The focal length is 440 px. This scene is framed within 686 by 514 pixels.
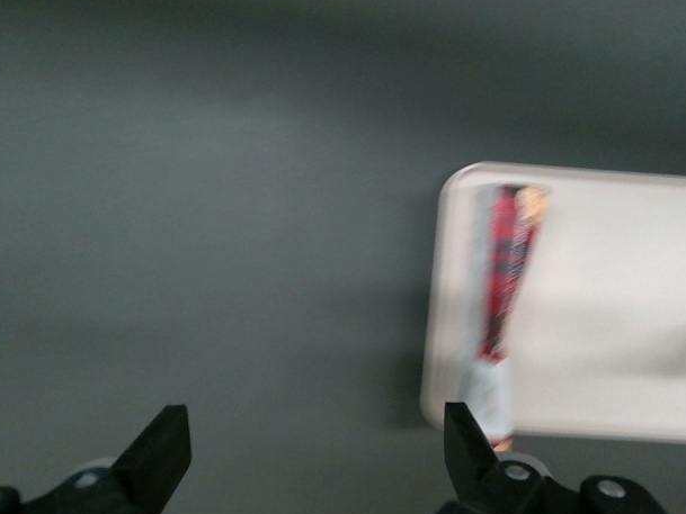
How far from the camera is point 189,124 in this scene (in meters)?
0.413

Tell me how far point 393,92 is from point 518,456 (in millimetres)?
391

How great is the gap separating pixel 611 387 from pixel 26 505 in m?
0.495

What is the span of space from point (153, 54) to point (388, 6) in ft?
0.725

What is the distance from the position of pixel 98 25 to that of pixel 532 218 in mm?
424

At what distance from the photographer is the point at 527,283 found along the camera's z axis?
43.2cm

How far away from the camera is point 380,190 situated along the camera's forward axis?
42.1 centimetres

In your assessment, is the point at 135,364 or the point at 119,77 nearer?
the point at 119,77

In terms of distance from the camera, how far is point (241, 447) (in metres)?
0.450

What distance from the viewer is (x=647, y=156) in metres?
0.419

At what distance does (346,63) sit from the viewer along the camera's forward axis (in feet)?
1.342

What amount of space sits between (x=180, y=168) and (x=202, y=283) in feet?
0.372

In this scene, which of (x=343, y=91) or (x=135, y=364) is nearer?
(x=343, y=91)

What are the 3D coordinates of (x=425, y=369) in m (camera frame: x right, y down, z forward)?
(0.083, 0.114, 0.440)

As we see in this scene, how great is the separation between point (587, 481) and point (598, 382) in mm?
410

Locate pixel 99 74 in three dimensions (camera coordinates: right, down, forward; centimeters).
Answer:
(-22.6, -17.0, 40.8)

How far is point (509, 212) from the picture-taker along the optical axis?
0.364m

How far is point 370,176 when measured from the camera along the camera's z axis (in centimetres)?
42.0

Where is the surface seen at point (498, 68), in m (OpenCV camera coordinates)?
(0.146, -0.177, 0.410)

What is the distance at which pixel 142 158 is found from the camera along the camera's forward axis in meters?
0.417
